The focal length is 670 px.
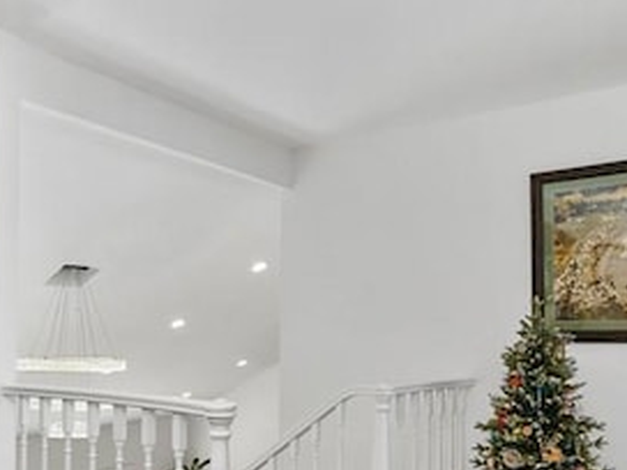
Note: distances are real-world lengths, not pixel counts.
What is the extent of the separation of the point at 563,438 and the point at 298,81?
2.11 metres

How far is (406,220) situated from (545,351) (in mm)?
1328

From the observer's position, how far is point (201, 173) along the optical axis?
4506mm

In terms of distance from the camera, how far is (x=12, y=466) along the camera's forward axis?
8.73ft

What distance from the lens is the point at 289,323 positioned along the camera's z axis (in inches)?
180

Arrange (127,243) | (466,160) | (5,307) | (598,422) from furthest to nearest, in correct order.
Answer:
(127,243), (466,160), (598,422), (5,307)

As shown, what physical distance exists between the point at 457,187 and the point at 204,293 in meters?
3.17

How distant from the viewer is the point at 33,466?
482 cm

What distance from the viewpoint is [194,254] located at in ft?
18.8

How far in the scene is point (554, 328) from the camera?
3.18m

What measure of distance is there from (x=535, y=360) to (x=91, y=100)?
2.39 metres

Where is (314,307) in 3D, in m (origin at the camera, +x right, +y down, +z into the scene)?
(0.00, 0.50, 4.47)

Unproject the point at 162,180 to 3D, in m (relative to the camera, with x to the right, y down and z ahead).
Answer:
(-1.04, -0.35, 4.62)

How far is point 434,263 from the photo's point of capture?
13.2 feet

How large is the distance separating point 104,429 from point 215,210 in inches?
122

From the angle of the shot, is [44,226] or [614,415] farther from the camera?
[44,226]

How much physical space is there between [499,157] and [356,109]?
0.84 meters

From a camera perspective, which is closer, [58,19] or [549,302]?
[58,19]

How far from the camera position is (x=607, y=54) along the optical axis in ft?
10.6

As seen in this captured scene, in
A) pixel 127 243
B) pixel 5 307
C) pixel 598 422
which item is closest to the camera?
pixel 5 307

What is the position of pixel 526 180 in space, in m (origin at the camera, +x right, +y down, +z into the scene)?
(1.14, -0.27, 3.81)

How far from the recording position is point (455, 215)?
13.1ft

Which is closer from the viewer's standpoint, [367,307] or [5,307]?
[5,307]
